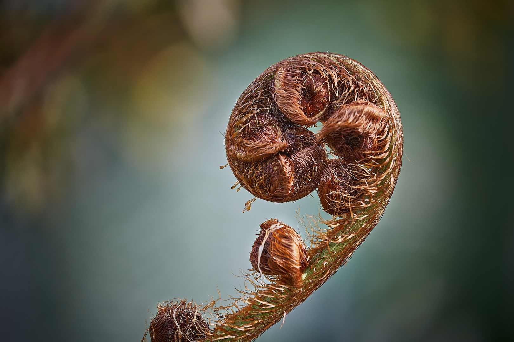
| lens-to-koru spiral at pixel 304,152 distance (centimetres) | 10 |
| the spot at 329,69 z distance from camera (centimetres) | 9 |
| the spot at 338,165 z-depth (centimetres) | 10 |
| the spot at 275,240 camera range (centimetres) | 9 |
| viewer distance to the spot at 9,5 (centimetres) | 12 |
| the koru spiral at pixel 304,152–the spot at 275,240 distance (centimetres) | 2 |
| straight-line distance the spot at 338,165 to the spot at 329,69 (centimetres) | 2 |
